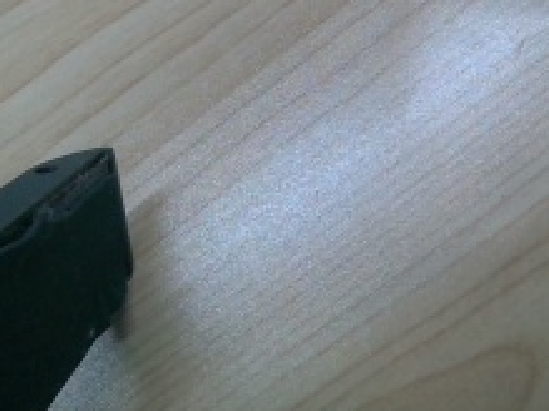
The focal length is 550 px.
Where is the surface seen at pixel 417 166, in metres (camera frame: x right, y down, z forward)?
(0.027, -0.007, 0.100)

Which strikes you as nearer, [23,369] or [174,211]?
[23,369]

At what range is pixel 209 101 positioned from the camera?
11.0 centimetres

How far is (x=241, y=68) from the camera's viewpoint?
11.1 centimetres

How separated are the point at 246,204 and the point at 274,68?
2.9 cm

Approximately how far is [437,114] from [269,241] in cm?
4.1

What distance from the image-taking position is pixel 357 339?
9.3 cm

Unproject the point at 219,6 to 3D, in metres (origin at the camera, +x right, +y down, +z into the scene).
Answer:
(-0.011, -0.042, 0.116)

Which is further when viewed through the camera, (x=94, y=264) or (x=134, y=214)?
(x=134, y=214)

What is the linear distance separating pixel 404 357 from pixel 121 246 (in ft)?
0.163

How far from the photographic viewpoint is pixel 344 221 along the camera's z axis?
0.325 ft

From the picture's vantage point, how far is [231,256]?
0.328 ft

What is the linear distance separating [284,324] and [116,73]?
6.0cm

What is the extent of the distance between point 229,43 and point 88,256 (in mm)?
54

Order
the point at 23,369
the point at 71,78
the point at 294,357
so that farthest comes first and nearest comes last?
the point at 71,78
the point at 294,357
the point at 23,369

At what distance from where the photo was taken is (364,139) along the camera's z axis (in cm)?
10.3

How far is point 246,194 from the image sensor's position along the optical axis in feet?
0.338

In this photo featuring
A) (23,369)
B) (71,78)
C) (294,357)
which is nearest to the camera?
(23,369)

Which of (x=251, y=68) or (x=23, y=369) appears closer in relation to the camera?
(x=23, y=369)

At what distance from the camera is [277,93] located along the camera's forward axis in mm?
108

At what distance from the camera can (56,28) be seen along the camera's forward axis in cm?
11.9

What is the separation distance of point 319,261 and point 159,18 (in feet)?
0.201

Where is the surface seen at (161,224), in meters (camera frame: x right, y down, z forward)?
(-0.020, 0.003, 0.104)
